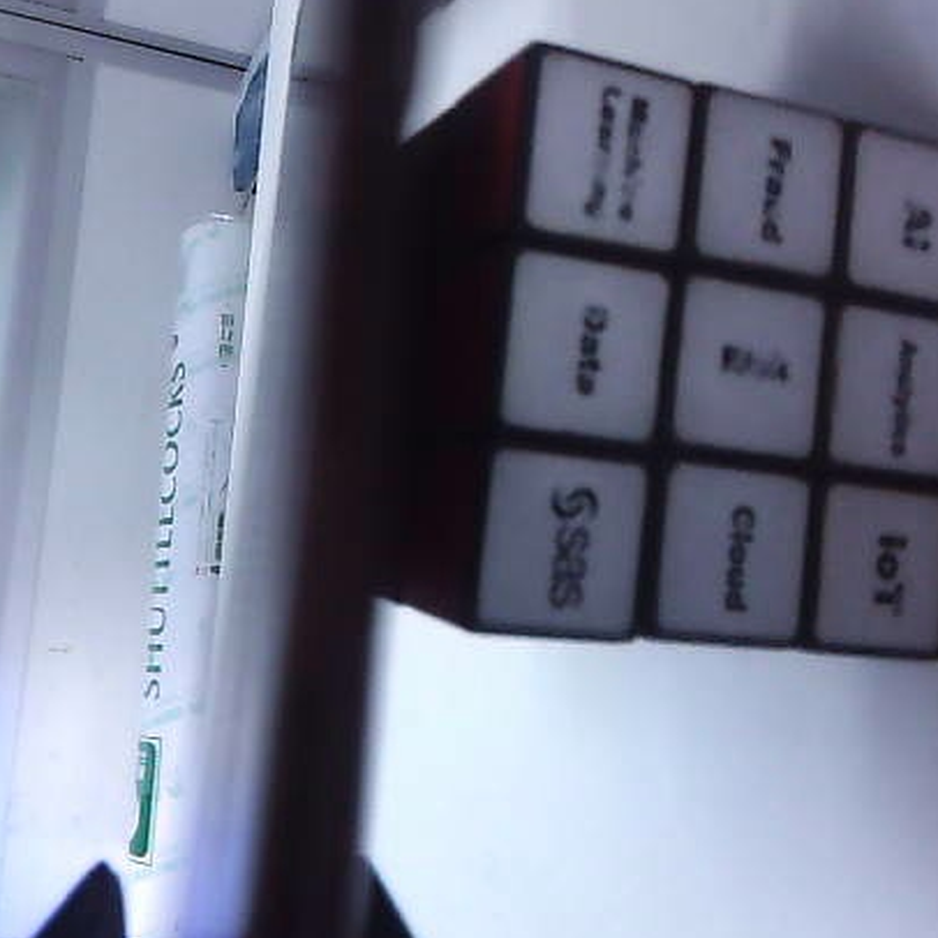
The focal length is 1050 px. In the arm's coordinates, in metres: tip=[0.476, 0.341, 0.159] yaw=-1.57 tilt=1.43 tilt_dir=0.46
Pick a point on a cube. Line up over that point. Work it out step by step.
Cube: at (888, 539)
Where the gripper would land: (933, 929)
Offset right in the picture ≈ 0.021 m, after correcting for the viewing angle (in raw pixels, the point is left of the landing spot)
Offset up in the picture ≈ 0.035 m
Picture right, in the arm's axes = (cos(yaw), sin(yaw)) = (cos(-1.57), sin(-1.57)) = (0.001, -1.000)
Picture up, in the arm's axes = (-sin(yaw), cos(yaw)) = (1.000, 0.001)
Move = offset right × picture right + offset up × picture up = 0.021 × (0.001, -1.000) + 0.035 × (1.000, 0.001) = (0.035, -0.021) m
Target = tip + move = (0.476, 0.341) + (0.035, -0.021) = (0.511, 0.320) m
Length of the move = √(0.035² + (-0.021)²) = 0.041 m
Lined up already (within 0.02 m)? 0.041 ≥ 0.02, so no
